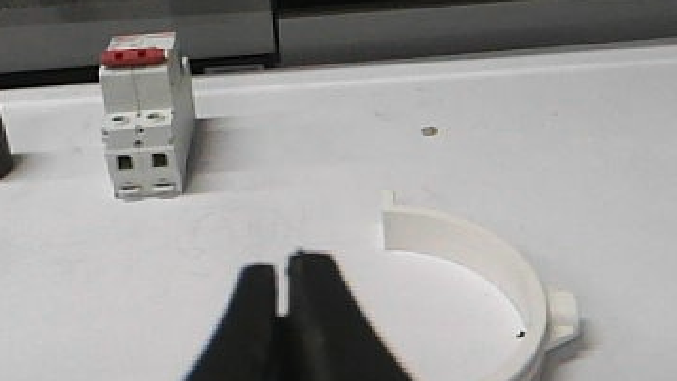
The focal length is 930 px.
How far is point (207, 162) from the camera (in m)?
0.505
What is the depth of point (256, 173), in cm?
49.0
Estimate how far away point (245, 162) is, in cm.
50.1
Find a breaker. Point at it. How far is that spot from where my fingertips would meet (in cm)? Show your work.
Where the fingertips would meet: at (302, 332), depth ≈ 11.7 cm
Breaker: at (143, 69), depth ≈ 46.2 cm
Forward = object depth - fingertip depth = 46.2 - 11.7 = 34.5 cm
Right of the fingertips ≈ -7.0 cm
Down from the fingertips ≈ -3.6 cm
Total distance = √(forward² + right² + down²) = √(34.5² + (-7.0)² + (-3.6)²) = 35.4 cm
